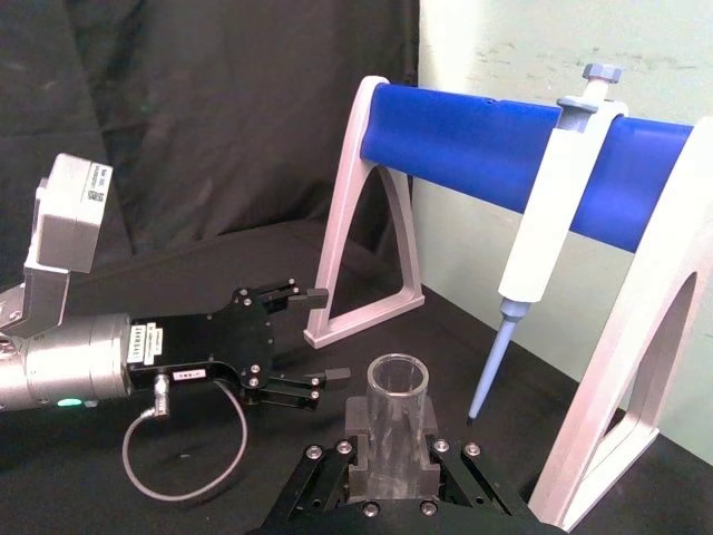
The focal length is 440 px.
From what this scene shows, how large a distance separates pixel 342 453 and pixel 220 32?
2.111ft

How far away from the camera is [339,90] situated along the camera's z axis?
732mm

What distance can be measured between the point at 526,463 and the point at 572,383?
0.124 m

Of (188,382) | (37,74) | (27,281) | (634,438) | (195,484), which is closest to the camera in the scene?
(27,281)

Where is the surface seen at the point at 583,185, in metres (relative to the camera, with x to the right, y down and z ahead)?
(0.130, -0.047, 0.249)

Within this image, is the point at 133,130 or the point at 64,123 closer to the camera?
the point at 64,123

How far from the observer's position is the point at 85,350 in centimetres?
27.7

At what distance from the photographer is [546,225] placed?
253 mm

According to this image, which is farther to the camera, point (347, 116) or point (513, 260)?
point (347, 116)

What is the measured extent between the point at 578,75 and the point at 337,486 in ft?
2.358

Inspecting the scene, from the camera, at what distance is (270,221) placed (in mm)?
789

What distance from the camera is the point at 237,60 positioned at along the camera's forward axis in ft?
2.098

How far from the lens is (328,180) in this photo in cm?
80.3

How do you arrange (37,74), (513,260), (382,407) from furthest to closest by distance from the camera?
(37,74), (513,260), (382,407)

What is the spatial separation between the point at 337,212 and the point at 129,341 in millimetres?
227

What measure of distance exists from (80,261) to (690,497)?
456 millimetres

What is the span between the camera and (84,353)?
0.907ft

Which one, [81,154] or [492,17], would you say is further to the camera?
[492,17]

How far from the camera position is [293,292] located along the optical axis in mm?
366

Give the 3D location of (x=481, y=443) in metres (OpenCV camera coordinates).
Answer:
(0.113, 0.156, 0.391)

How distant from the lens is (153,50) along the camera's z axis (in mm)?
583

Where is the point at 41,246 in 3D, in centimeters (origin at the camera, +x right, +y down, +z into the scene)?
(-14.4, -1.0, 19.9)

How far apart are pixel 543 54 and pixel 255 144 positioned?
0.478m
